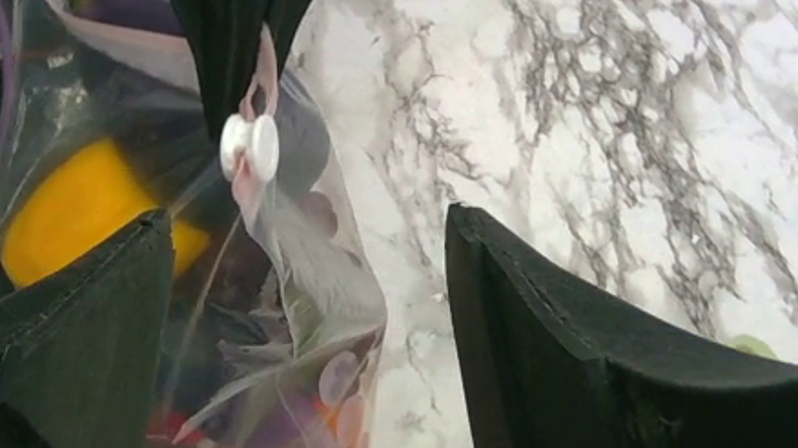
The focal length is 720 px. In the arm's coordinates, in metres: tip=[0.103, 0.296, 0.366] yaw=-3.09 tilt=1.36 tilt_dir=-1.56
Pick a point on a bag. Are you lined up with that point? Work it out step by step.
Bag: at (102, 6)
Going straight down, the gripper lands at: (236, 417)
Gap right in the picture ≈ -0.067 m
Gap up in the picture ≈ 0.110 m
Picture right, in the arm's axes = (cos(yaw), sin(yaw)) = (cos(-3.09), sin(-3.09)) = (-0.999, -0.052)
Picture up, in the arm's axes = (-sin(yaw), cos(yaw)) = (0.052, -0.999)
Move = gap right × picture right + gap up × picture up = -0.067 × (-0.999, -0.052) + 0.110 × (0.052, -0.999) = (0.073, -0.106) m
Target = tip + move = (0.103, 0.296) + (0.073, -0.106) = (0.176, 0.190) m
Length of the move = √(0.073² + (-0.106)²) = 0.129 m
Lined up (within 0.02 m)? 0.129 ≥ 0.02, so no
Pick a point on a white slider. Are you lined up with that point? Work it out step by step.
White slider: at (248, 139)
Going straight down, the gripper lands at: (236, 417)
Gap right in the picture ≈ -0.013 m
Gap up in the picture ≈ 0.037 m
Picture right, in the arm's axes = (cos(yaw), sin(yaw)) = (cos(-3.09), sin(-3.09)) = (-0.999, -0.052)
Picture up, in the arm's axes = (-sin(yaw), cos(yaw)) = (0.052, -0.999)
Move = gap right × picture right + gap up × picture up = -0.013 × (-0.999, -0.052) + 0.037 × (0.052, -0.999) = (0.015, -0.036) m
Target = tip + move = (0.103, 0.296) + (0.015, -0.036) = (0.118, 0.260) m
Length of the move = √(0.015² + (-0.036)²) = 0.039 m
Lined up (within 0.02 m)? 0.039 ≥ 0.02, so no
